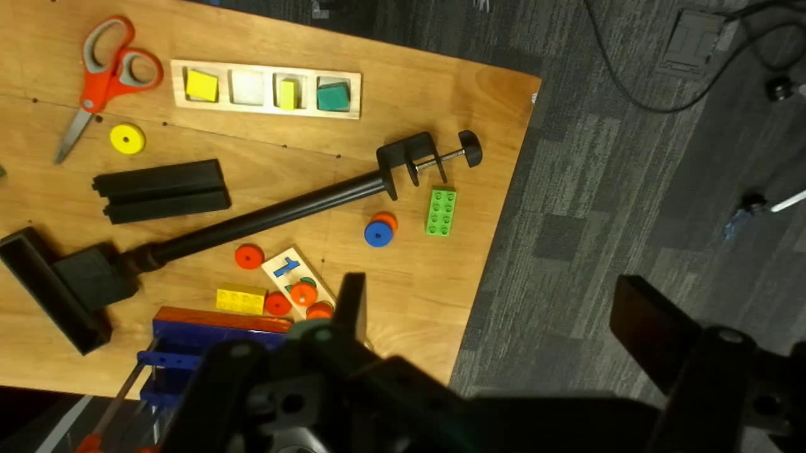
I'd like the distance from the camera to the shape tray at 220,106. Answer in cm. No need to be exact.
56
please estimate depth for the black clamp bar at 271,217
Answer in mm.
589
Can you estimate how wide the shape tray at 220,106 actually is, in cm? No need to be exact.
6
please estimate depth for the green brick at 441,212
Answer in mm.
605
